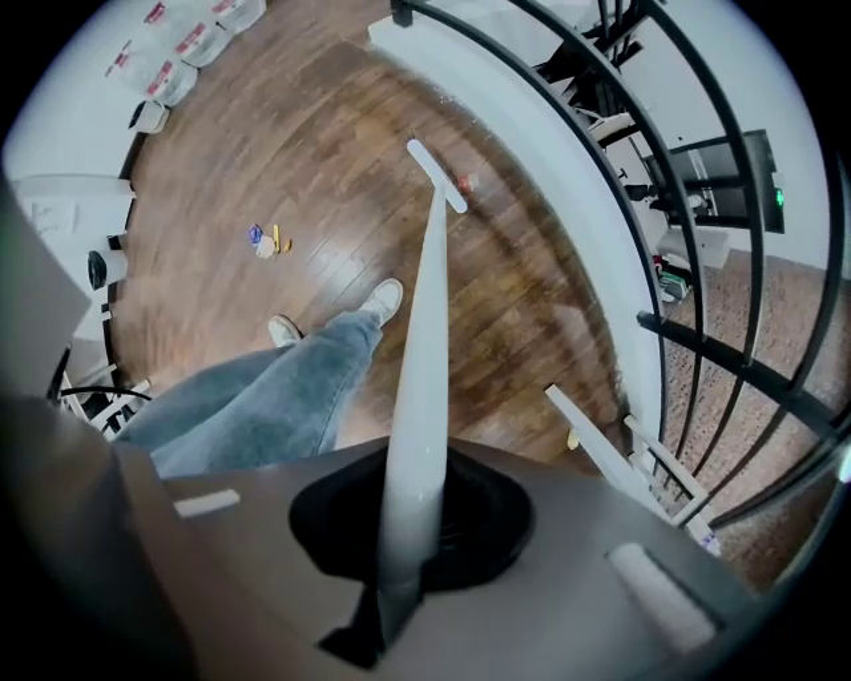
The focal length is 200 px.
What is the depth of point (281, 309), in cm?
67.7
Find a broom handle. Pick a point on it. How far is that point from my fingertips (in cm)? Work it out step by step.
Where the fingertips would meet: pixel (409, 430), depth ≈ 10.7 cm
Broom handle: pixel (427, 333), depth ≈ 11.2 cm
Ahead = object depth - fingertip depth = 11.2 - 10.7 = 0.5 cm
Right of the fingertips ≈ 1.0 cm
Down from the fingertips ≈ -5.5 cm
Distance = sqrt(ahead^2 + right^2 + down^2) = sqrt(0.5^2 + 1.0^2 + (-5.5)^2) = 5.6 cm
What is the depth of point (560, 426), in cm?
89.9
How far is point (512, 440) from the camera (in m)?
0.920
